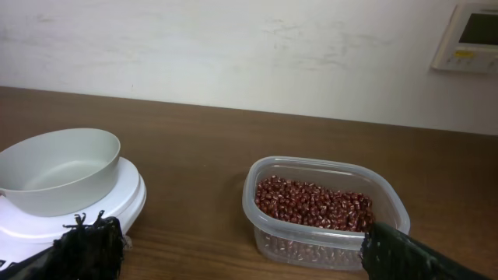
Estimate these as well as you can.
Q: The gripper tips — how far from the scale at x=29, y=232 in centimeters? No need to be exact. Number only.
A: 26
Q: Is the white bowl at x=57, y=166 less than 80cm away from the gripper tips or not?
A: Yep.
